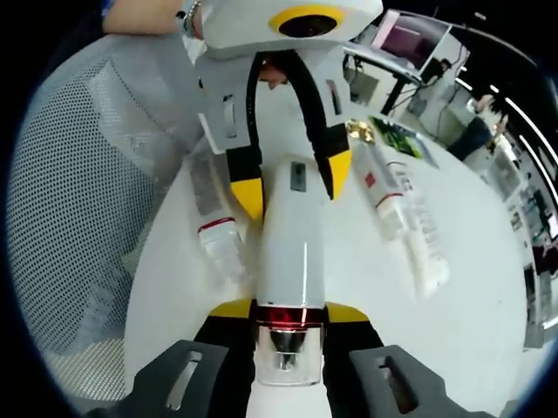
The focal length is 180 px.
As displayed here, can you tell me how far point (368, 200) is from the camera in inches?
7.57

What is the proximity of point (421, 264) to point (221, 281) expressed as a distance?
190mm

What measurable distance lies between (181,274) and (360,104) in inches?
83.26

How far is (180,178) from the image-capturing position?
0.16 m

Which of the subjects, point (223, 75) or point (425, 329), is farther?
point (425, 329)

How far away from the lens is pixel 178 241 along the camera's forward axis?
0.13 m

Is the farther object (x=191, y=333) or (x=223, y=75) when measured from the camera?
(x=191, y=333)

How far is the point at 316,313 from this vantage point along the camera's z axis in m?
0.09

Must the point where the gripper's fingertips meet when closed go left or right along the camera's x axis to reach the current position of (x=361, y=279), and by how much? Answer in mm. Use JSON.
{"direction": "right", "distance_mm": 51}

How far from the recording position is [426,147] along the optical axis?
1.069 feet

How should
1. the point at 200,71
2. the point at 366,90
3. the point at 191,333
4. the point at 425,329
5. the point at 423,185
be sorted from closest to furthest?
the point at 200,71, the point at 191,333, the point at 425,329, the point at 423,185, the point at 366,90

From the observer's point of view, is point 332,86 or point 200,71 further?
point 332,86

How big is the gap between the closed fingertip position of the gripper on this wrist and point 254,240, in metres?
0.06

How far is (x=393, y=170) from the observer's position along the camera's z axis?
18.9 centimetres

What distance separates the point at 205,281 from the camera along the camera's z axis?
0.403ft

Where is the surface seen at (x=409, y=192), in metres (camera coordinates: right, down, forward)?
(0.135, -0.029, 0.177)

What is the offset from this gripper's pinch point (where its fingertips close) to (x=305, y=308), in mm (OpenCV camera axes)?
(-3, -6, -37)

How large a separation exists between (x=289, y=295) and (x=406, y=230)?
0.445 feet

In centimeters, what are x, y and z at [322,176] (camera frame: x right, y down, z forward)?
(2.7, -3.5, 15.3)

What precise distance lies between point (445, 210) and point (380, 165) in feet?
0.53

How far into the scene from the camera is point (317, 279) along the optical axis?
10.3 centimetres

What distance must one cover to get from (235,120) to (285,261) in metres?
0.09

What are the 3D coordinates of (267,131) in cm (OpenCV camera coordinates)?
(-3.0, -11.3, 22.3)

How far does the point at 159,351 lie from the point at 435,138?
392.4 centimetres

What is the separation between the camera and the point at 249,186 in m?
0.12

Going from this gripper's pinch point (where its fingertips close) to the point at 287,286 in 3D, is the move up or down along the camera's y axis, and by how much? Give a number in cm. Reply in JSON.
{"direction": "up", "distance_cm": 1.8}

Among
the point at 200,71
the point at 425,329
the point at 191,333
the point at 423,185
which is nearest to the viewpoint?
the point at 200,71
